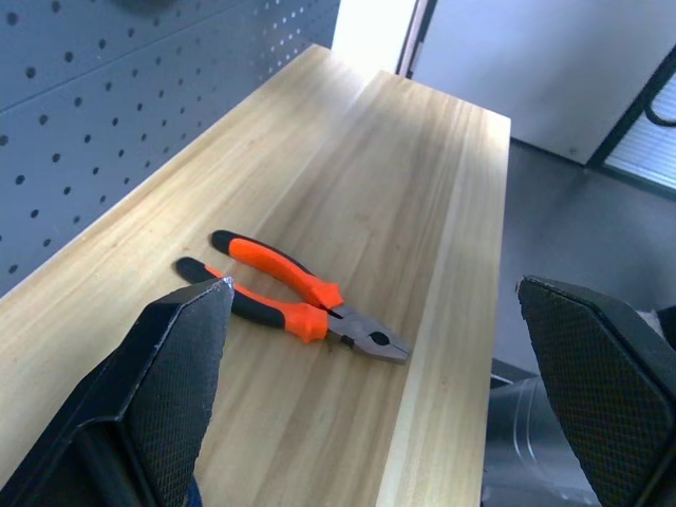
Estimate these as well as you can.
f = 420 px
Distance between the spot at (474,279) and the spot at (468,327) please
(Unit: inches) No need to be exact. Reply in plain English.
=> distance from the spot at (474,279) to the spot at (468,327) is roughly 2 in
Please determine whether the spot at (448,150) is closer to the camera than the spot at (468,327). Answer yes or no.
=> No
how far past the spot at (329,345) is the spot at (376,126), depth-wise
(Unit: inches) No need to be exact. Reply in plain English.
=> Depth-wise, the spot at (376,126) exceeds the spot at (329,345) by 8 in.
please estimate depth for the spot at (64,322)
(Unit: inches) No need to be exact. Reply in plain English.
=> From the lens, the spot at (64,322) is about 10 in away.
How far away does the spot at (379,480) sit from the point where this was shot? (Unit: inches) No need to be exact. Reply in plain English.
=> Seen from the camera, the spot at (379,480) lies at a depth of 9 in.
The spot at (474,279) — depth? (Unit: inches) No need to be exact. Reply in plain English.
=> The distance between the lens and the spot at (474,279) is 13 in.
